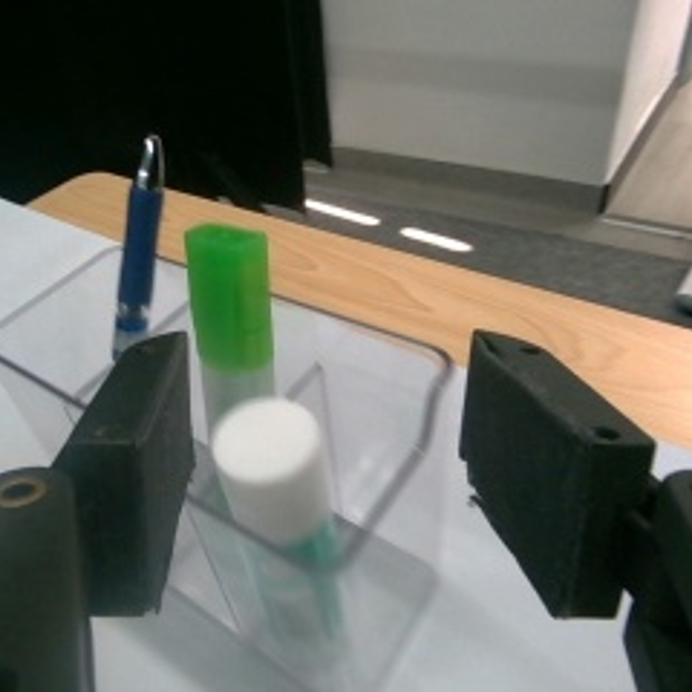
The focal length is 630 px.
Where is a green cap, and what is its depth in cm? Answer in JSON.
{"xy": [229, 252], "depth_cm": 17.2}
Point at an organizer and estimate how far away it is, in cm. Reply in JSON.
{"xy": [321, 612], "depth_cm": 14.2}
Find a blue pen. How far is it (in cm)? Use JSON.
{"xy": [136, 286], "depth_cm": 20.9}
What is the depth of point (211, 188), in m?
1.484
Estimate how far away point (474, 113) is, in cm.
152.9
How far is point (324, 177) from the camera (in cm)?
184.2
